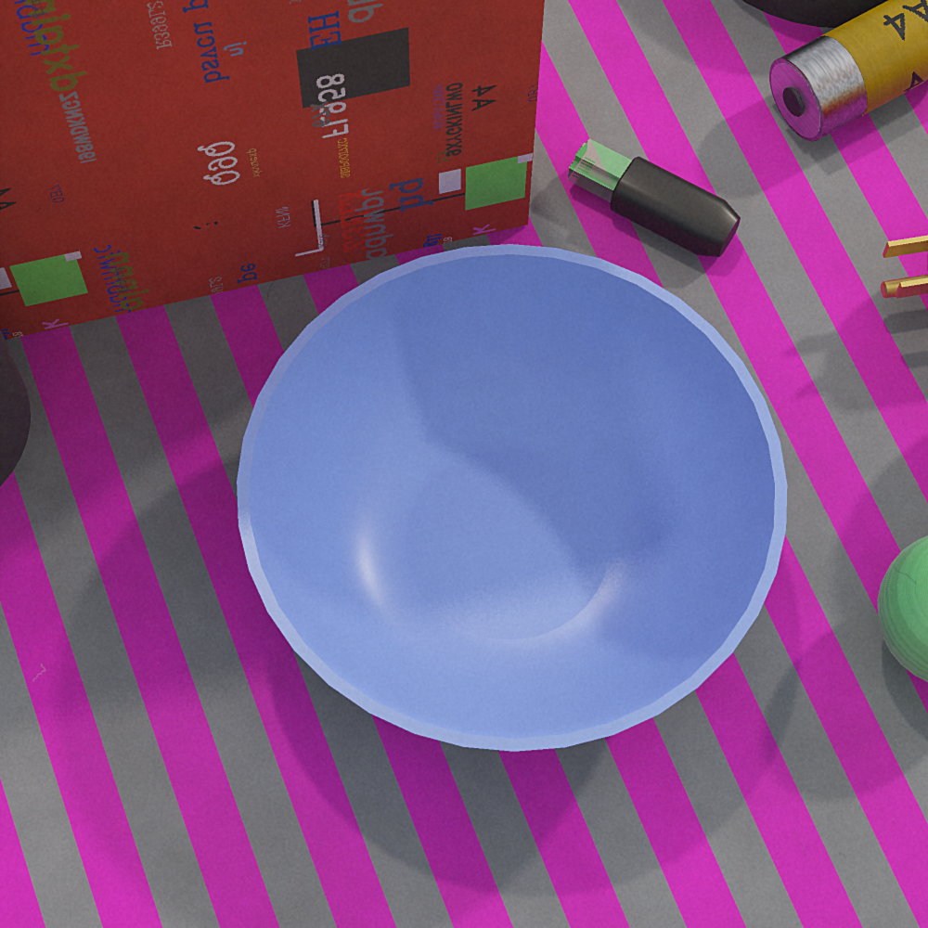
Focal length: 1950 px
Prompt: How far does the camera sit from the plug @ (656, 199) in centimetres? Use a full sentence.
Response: Measured from the camera, the plug @ (656, 199) is 54.7 cm away.

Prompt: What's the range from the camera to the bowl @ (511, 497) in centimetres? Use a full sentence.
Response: The depth of the bowl @ (511, 497) is 52.1 cm.

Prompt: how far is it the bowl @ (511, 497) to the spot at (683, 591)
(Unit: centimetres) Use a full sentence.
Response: The segment joining the bowl @ (511, 497) and the spot at (683, 591) has a length of 5.4 cm.

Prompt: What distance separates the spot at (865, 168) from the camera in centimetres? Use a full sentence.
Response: Looking through the camera, the spot at (865, 168) is about 56.8 cm away.

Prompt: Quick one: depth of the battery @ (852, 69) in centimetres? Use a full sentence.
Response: The camera sees the battery @ (852, 69) at a depth of 55.2 cm.

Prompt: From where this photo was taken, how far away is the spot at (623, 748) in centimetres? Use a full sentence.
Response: The distance between the lens and the spot at (623, 748) is 49.7 cm.

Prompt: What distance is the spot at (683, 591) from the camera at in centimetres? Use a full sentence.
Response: The range from the camera to the spot at (683, 591) is 49.9 cm.

